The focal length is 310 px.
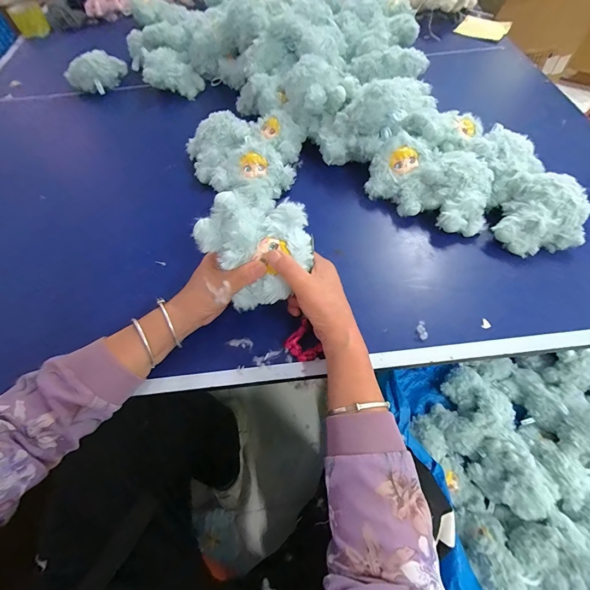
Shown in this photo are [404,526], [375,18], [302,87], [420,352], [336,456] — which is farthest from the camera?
[375,18]

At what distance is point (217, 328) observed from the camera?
16.00 inches

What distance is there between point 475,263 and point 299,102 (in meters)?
0.396

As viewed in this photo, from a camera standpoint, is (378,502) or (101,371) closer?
(378,502)

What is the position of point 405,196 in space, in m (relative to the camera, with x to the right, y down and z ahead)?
(0.172, -0.153, 0.477)

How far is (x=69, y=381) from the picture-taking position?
31.9 centimetres

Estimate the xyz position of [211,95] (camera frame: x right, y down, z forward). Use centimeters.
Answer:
(-20.0, -48.0, 73.6)

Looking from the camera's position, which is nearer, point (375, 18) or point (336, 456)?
point (336, 456)

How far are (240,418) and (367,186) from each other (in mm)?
673

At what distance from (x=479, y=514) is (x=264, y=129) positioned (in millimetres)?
937

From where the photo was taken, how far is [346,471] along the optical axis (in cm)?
29.1

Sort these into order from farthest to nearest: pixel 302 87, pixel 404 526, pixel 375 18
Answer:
1. pixel 375 18
2. pixel 302 87
3. pixel 404 526

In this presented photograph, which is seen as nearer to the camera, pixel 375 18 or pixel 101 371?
pixel 101 371

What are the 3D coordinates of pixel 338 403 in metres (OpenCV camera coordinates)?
(0.046, 0.114, 0.322)

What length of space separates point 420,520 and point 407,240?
1.174ft

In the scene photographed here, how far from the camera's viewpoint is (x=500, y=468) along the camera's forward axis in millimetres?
713

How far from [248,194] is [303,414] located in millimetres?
635

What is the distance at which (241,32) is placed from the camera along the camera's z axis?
61.4cm

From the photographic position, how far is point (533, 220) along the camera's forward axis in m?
0.423

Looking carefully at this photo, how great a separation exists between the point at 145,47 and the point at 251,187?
0.559 metres

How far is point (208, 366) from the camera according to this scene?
0.399 m

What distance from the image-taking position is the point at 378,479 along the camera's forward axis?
0.277 metres

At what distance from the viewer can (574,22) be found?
3.761 ft
